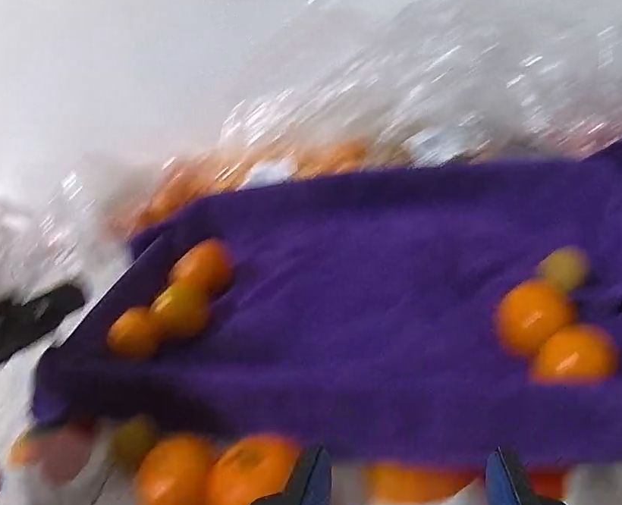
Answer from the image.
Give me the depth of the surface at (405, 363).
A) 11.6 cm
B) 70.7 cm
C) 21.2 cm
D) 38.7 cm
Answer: C)
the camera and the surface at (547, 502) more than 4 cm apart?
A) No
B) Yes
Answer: B)
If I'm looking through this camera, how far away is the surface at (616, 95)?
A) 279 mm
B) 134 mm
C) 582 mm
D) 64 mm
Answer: A)
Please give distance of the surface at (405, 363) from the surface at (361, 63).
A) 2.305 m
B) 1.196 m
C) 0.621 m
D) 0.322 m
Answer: D)
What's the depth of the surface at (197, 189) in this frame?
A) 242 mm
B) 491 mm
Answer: B)
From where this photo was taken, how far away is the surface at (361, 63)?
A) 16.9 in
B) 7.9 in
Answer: A)
